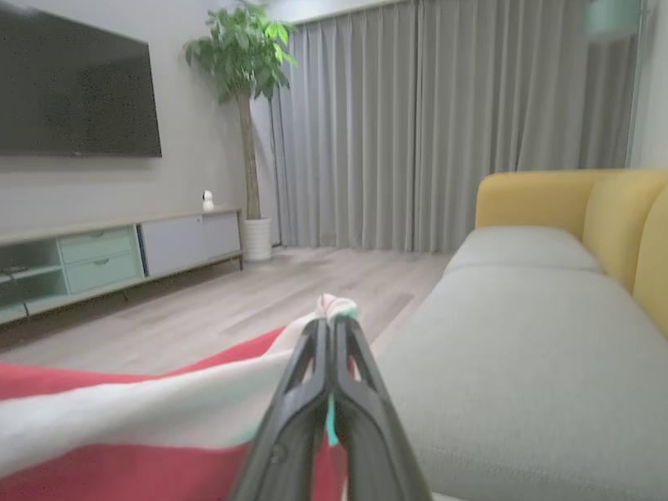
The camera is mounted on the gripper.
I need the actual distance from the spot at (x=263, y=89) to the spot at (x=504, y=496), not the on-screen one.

Approximately 3.29 m.

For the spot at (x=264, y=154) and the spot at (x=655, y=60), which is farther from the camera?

The spot at (x=264, y=154).

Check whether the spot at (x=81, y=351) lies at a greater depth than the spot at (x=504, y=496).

Yes.

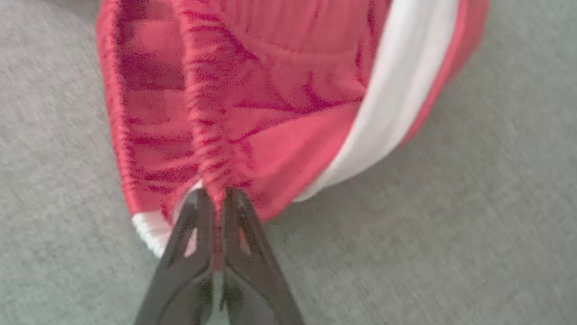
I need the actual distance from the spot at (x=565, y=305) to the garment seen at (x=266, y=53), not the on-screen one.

Approximately 0.12 m.

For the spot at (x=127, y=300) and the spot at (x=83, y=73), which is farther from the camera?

The spot at (x=83, y=73).

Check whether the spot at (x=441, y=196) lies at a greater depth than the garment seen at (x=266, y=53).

Yes.

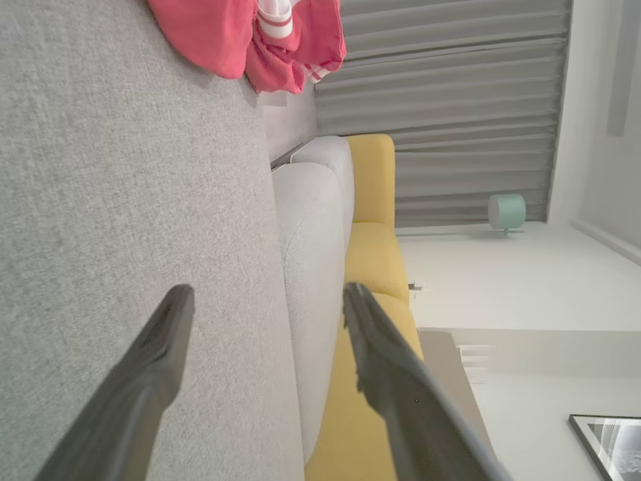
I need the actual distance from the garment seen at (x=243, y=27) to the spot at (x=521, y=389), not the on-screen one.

Approximately 2.21 m.

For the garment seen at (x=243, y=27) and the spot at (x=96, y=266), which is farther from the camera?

The garment seen at (x=243, y=27).

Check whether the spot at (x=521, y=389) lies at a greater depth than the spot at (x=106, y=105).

Yes.

